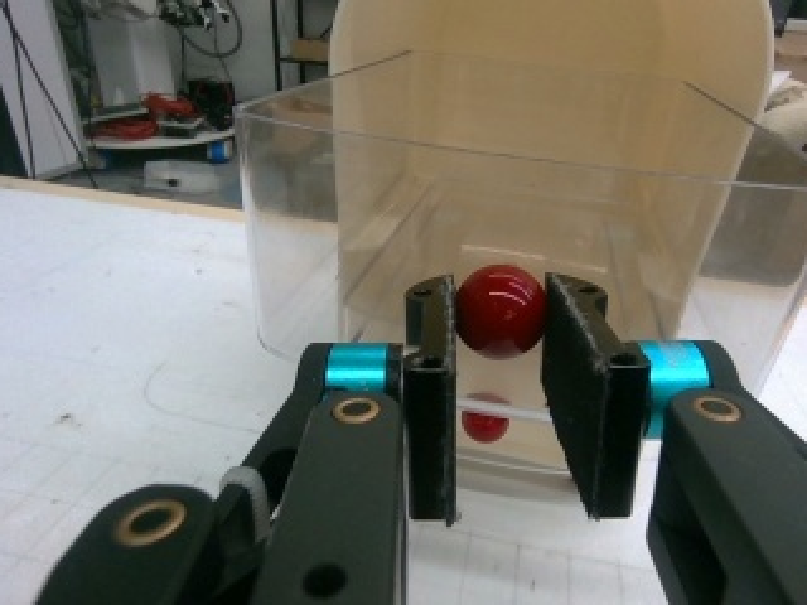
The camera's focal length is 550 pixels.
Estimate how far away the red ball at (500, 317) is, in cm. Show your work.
Actual size ≈ 1.9 cm
Endpoints: (500, 265), (500, 356)
Size in pixels = 356 − 265 = 91 px
Distance from the camera = focal length × actual size ÷ size in pixels = 550 × 1.9 ÷ 91 = 11.5 cm
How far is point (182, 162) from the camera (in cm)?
233.0
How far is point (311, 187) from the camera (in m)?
0.119
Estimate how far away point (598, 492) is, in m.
0.083
